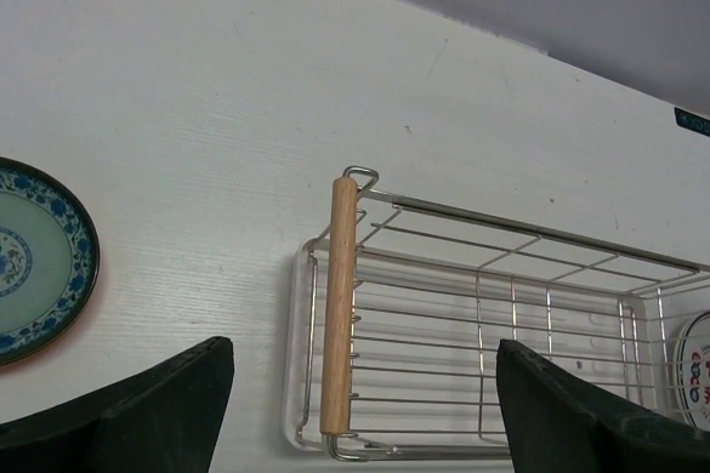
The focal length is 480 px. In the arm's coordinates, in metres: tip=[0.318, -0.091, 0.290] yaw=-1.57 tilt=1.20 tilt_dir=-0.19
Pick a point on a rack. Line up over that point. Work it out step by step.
Rack: pixel (410, 285)
Going straight down, the gripper lands at: (230, 396)
Gap right in the picture ≈ 0.164 m
Gap up in the picture ≈ 0.114 m
Picture right, in the arm's axes = (cos(yaw), sin(yaw)) = (cos(-1.57), sin(-1.57)) = (0.001, -1.000)
Picture up, in the arm's axes = (-sin(yaw), cos(yaw)) = (1.000, 0.001)
Move = gap right × picture right + gap up × picture up = 0.164 × (0.001, -1.000) + 0.114 × (1.000, 0.001) = (0.114, -0.164) m
New position = tip + move = (0.318, -0.091) + (0.114, -0.164) = (0.432, -0.255) m
Length of the move = √(0.114² + (-0.164)²) = 0.200 m
Lined up before the move (within 0.02 m)? 0.200 ≥ 0.02, so no
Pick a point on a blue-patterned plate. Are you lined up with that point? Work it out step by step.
Blue-patterned plate: pixel (50, 249)
Going straight down, the gripper lands at: (230, 396)
Gap right in the picture ≈ -0.142 m
Gap up in the picture ≈ 0.101 m
Picture right, in the arm's axes = (cos(yaw), sin(yaw)) = (cos(-1.57), sin(-1.57)) = (0.001, -1.000)
Picture up, in the arm's axes = (-sin(yaw), cos(yaw)) = (1.000, 0.001)
Move = gap right × picture right + gap up × picture up = -0.142 × (0.001, -1.000) + 0.101 × (1.000, 0.001) = (0.101, 0.142) m
New position = tip + move = (0.318, -0.091) + (0.101, 0.142) = (0.419, 0.051) m
Length of the move = √(0.101² + 0.142²) = 0.174 m
Lined up (within 0.02 m)? 0.174 ≥ 0.02, so no
